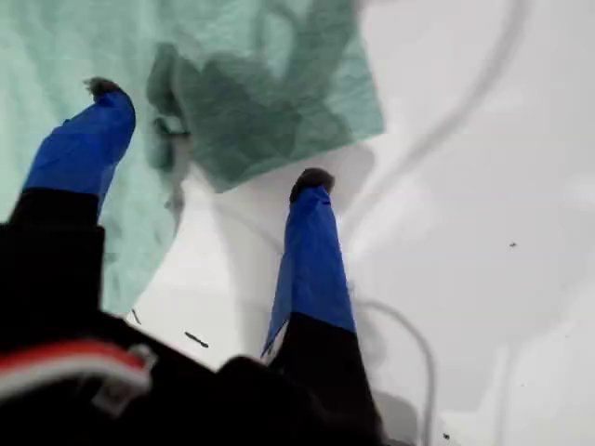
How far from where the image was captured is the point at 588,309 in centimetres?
22.8

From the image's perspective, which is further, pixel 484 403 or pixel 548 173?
pixel 484 403

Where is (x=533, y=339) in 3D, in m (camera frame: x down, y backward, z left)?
(0.061, -0.241, -0.125)

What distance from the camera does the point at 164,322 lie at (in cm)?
31.8

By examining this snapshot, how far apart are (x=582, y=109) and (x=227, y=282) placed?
21.0 cm

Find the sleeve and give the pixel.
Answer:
[271, 103]

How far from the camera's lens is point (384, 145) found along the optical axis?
224 mm

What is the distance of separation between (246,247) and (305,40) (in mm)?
126

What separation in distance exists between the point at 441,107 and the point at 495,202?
0.053 metres

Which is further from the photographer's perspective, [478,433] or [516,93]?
[478,433]

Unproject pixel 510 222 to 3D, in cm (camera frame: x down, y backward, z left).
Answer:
(0.0, -22.1, -10.4)

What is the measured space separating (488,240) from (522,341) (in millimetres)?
61

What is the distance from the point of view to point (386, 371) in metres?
0.277

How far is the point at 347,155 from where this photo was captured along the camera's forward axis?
23.1cm

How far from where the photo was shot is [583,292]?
225 mm

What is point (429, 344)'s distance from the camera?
0.259m

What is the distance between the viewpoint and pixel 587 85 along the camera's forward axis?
0.635 ft
